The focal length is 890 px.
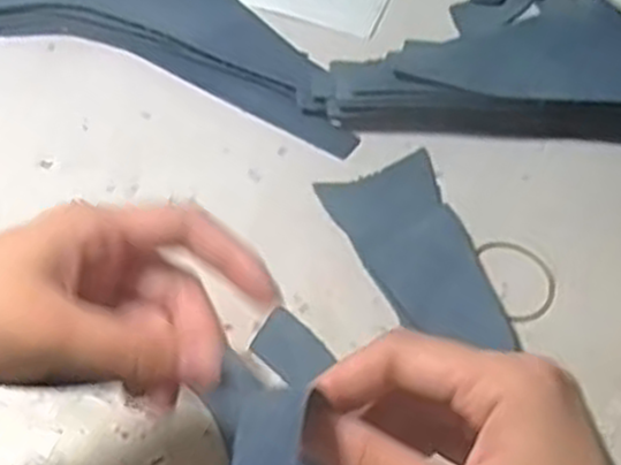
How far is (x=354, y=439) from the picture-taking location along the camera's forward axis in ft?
0.892

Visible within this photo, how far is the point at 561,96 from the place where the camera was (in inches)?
19.20

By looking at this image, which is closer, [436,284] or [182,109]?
[436,284]

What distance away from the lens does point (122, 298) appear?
31.5cm

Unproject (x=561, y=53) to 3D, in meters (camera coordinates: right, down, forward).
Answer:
(0.131, -0.095, 0.499)

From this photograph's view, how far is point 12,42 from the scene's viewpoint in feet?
1.734

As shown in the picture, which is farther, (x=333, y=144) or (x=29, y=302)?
(x=333, y=144)

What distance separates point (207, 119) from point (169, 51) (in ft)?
0.169

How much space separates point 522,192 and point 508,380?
0.809 ft

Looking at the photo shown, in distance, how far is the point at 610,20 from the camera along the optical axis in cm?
51.1

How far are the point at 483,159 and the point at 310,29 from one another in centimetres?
13.3

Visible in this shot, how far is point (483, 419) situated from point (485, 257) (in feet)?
0.701

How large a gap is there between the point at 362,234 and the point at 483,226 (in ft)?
0.209

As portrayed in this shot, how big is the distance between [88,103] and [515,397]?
33.2 centimetres

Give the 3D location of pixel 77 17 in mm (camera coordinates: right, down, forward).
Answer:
(-143, -133, 539)

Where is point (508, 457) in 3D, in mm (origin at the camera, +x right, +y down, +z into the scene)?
(54, 63, 259)

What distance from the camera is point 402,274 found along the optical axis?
1.513 feet

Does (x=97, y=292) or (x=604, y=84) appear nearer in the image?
(x=97, y=292)

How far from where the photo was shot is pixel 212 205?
478mm

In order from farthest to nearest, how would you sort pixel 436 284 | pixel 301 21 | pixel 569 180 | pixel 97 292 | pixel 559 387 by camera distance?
pixel 301 21
pixel 569 180
pixel 436 284
pixel 97 292
pixel 559 387

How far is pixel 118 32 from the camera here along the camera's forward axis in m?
0.532

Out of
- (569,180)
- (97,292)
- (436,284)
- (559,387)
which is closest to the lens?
(559,387)

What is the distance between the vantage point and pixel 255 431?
0.251m
